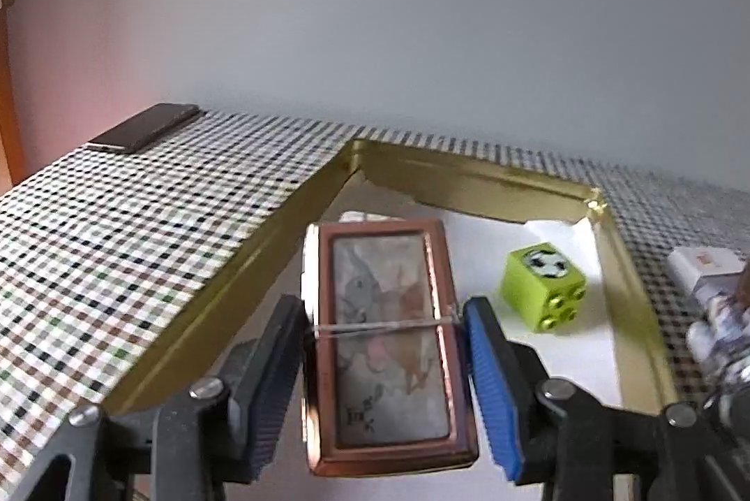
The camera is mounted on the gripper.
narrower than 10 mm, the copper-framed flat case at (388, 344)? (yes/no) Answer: no
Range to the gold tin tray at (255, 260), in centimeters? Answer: Around 20 cm.
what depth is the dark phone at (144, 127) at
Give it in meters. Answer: About 0.44 m from the camera.
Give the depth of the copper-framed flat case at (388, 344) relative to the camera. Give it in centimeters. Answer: Maybe 10 cm.
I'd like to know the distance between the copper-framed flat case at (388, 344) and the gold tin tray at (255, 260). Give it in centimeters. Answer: ~12 cm
